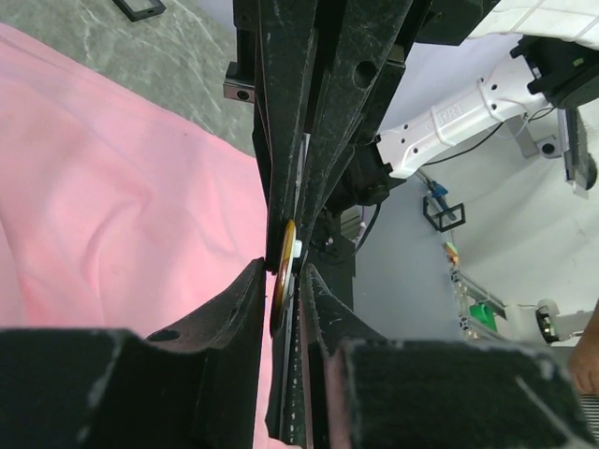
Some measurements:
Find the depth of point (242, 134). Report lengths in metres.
0.552 metres.

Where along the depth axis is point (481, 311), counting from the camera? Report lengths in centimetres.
91.1 centimetres.

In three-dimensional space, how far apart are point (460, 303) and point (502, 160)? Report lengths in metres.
0.461 metres.

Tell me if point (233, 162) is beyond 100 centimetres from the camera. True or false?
False.

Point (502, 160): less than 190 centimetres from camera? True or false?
True.

